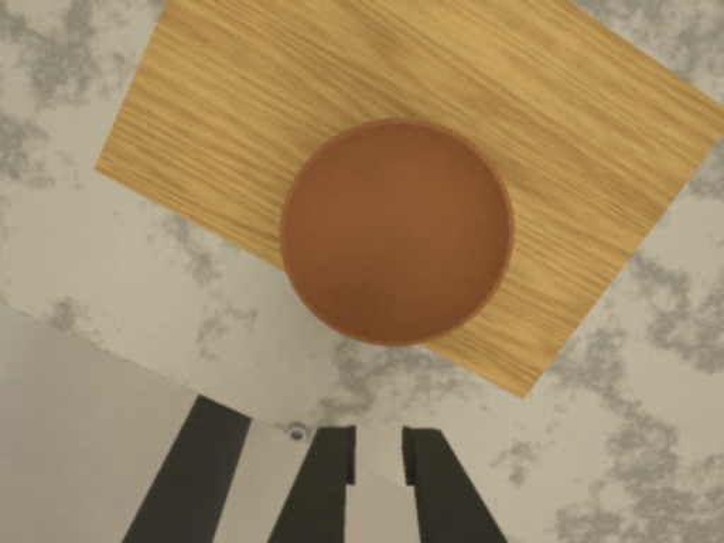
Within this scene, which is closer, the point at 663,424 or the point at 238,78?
the point at 238,78

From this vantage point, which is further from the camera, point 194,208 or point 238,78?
point 194,208

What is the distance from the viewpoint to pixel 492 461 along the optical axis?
42.0 centimetres

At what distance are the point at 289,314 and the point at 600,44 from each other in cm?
25.4

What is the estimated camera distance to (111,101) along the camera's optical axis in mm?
339

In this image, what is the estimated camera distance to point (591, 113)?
0.342m

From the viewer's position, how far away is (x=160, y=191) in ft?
1.164

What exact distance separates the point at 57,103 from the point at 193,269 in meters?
0.127

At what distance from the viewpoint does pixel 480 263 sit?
0.352 metres

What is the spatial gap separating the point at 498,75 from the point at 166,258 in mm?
238

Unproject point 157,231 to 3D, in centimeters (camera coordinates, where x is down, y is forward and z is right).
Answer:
(-2.6, 36.4, -13.2)

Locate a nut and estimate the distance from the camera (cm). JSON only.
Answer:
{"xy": [296, 437], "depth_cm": 40.8}

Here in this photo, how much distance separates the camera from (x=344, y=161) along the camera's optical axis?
1.102 ft

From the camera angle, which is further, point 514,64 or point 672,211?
point 672,211

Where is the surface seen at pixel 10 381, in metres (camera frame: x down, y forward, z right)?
(0.241, 1.245, -0.774)

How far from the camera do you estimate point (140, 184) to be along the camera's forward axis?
1.160ft

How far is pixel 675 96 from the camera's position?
13.36 inches

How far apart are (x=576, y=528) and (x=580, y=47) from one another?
1.149ft

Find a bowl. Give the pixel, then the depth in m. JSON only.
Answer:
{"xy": [396, 232], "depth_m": 0.360}
